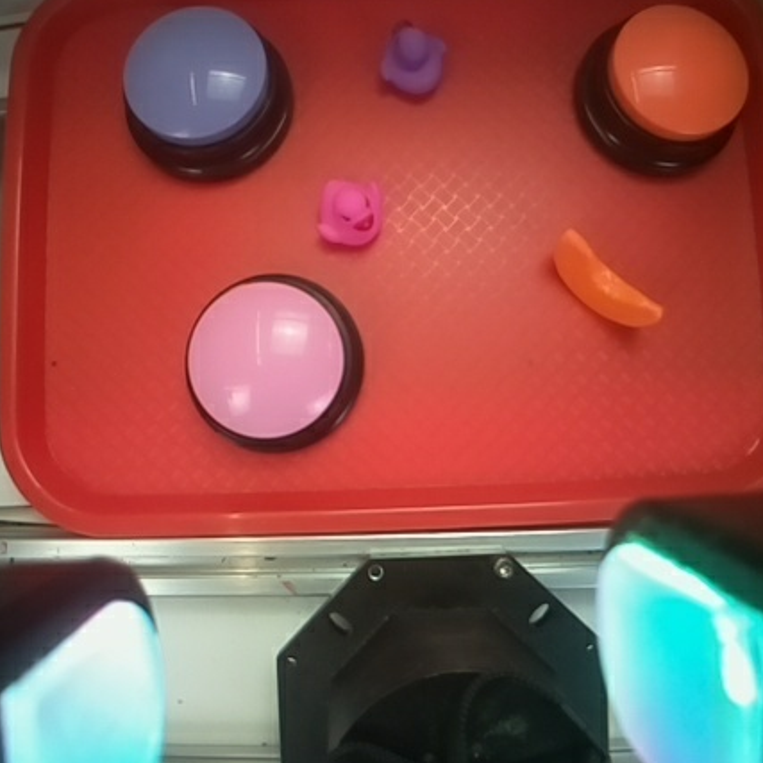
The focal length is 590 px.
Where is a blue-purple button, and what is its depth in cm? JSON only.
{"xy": [201, 81], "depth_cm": 27.8}
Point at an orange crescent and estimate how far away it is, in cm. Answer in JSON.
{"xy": [608, 283], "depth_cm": 28.8}
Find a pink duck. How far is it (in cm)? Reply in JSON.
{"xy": [351, 213], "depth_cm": 28.6}
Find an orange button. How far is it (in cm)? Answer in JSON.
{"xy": [676, 75], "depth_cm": 28.1}
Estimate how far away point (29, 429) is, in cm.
29.5
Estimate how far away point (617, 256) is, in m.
0.311
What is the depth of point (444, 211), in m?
0.310
